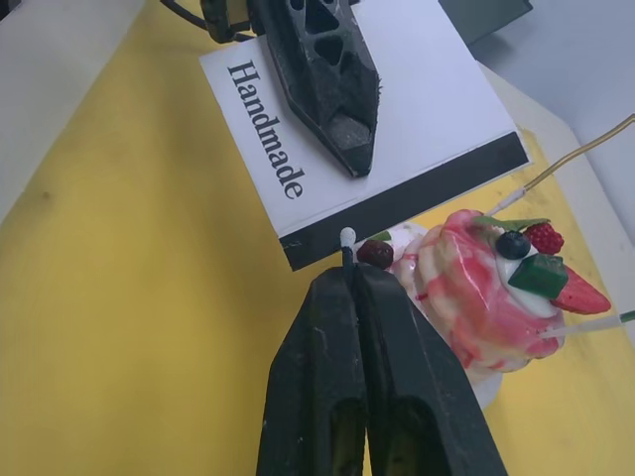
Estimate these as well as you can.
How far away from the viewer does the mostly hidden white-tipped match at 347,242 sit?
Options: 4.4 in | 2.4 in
4.4 in

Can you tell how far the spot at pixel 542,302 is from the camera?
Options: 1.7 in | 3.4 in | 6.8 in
6.8 in

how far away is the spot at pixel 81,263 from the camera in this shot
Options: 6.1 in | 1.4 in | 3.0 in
6.1 in

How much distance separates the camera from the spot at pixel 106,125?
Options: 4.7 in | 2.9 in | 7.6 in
7.6 in

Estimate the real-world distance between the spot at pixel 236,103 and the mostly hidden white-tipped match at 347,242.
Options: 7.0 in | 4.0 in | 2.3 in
2.3 in

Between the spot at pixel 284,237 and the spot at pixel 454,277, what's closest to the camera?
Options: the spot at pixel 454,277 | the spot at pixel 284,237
the spot at pixel 284,237

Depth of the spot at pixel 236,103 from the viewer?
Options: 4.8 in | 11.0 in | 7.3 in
4.8 in

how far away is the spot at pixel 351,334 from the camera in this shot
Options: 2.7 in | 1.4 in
2.7 in

